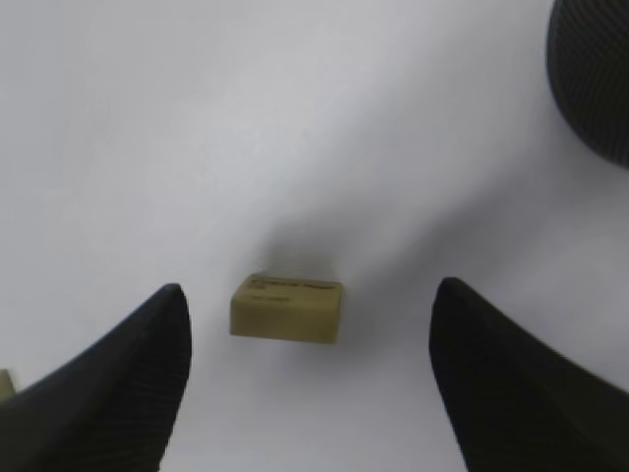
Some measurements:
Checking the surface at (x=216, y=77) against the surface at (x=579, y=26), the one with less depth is the surface at (x=579, y=26).
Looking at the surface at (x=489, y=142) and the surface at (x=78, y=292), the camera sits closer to the surface at (x=489, y=142).
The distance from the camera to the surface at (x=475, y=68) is 14 centimeters.
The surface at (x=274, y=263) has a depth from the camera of 16 centimeters.
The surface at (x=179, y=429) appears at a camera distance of 17 centimeters.
